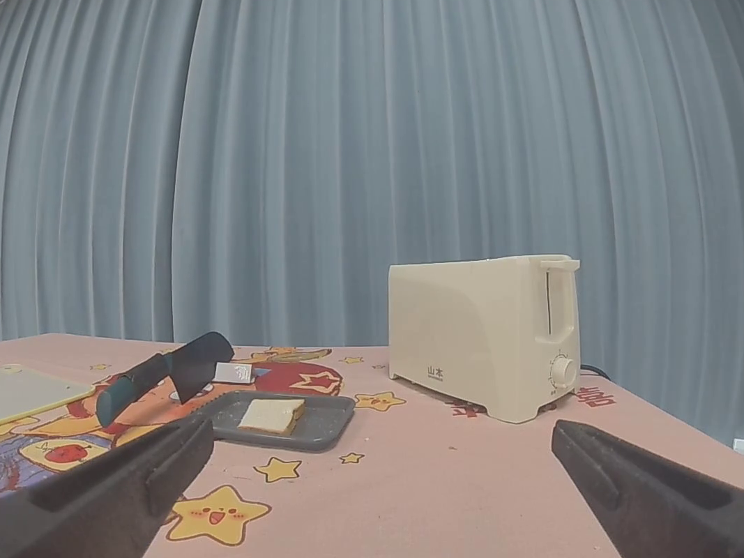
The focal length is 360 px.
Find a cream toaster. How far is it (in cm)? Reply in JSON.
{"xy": [490, 333], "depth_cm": 34.4}
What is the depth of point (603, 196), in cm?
118.6
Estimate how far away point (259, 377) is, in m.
0.499
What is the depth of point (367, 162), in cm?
123.8
